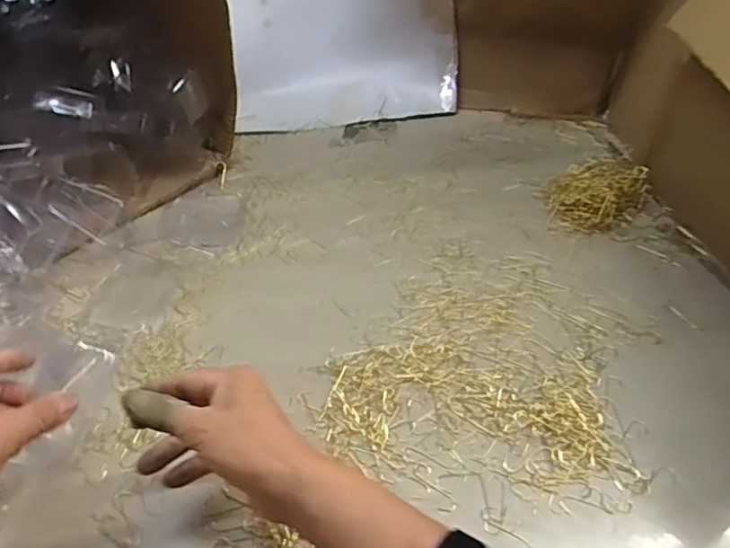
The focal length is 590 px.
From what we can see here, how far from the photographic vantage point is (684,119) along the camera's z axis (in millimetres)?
693

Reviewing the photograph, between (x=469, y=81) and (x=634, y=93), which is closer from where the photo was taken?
(x=634, y=93)

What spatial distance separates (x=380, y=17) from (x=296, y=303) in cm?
50.3

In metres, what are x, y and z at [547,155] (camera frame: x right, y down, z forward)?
(0.251, -0.163, 0.807)

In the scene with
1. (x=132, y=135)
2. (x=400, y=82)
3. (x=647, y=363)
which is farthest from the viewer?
(x=400, y=82)

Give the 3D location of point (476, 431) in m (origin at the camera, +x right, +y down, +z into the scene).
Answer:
(0.091, 0.129, 0.478)

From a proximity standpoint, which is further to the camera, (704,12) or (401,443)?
(704,12)

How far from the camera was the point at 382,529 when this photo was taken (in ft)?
0.981

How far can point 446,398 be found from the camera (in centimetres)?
50.0

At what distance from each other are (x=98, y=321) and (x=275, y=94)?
45.7cm

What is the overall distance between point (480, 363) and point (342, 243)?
0.212 metres

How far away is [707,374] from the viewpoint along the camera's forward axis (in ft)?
1.741

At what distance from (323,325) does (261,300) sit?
7.2 cm

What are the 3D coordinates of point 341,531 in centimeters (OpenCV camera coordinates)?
(-1.2, 13.4, 30.5)

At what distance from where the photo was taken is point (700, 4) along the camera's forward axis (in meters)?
0.591

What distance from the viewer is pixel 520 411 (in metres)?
0.493

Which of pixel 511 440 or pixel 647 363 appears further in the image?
pixel 647 363

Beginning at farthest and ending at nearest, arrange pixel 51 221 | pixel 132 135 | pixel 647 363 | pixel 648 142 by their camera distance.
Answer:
pixel 648 142, pixel 132 135, pixel 51 221, pixel 647 363

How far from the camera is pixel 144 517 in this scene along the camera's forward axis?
0.423 meters

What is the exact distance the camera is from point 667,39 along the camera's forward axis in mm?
713

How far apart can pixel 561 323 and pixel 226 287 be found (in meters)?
0.334

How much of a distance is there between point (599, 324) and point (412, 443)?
0.232m

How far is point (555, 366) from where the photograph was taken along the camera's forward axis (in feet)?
1.740
